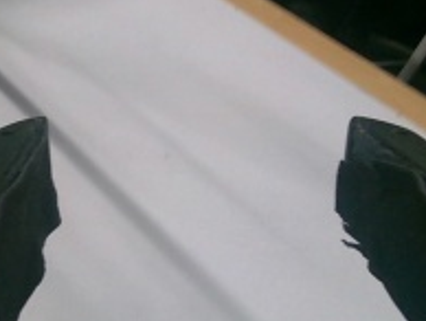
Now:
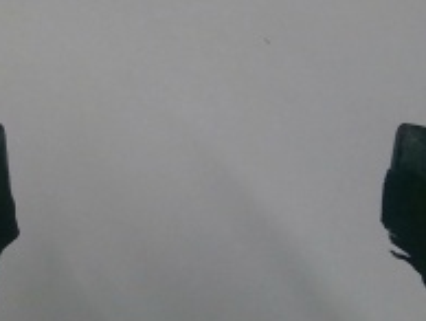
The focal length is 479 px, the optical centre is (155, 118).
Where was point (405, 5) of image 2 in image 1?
[283, 110]
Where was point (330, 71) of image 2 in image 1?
[216, 170]
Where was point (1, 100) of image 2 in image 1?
out of view
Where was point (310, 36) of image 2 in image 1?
[202, 144]
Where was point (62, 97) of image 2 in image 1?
hidden
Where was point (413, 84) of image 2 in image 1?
[286, 173]
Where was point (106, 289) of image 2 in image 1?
out of view
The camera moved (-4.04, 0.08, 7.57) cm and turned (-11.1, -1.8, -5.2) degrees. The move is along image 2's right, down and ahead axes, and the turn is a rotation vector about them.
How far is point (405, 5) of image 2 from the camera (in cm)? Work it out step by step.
Same point in image 1: (283, 110)
Lens distortion: small
With the camera's turn undone = (283, 110) rotated by (11.1, 1.8, 5.2) degrees = (307, 28)
Parallax in x = 307 − 405 = -98 px
Pixels from centre = 307 − 155 = 152 px
Depth = (focal length × move right − pixels from centre × move ahead) ÷ parallax = (479 × (-4.04) − 152 × 7.57) ÷ (-98) = (-1935.16 − 1150.64) ÷ (-98) = -3085.8 ÷ (-98) = 31.5 cm
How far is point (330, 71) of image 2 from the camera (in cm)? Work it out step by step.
Same point in image 1: (216, 170)
Lens distortion: small
With the camera's turn undone = (216, 170) rotated by (11.1, 1.8, 5.2) degrees = (230, 83)
Parallax in x = 230 − 330 = -100 px
Pixels from centre = 230 − 155 = 75 px
Depth = (focal length × move right − pixels from centre × move ahead) ÷ parallax = (479 × (-4.04) − 75 × 7.57) ÷ (-100) = (-1935.16 − 567.75) ÷ (-100) = -2502.91 ÷ (-100) = 25.0 cm
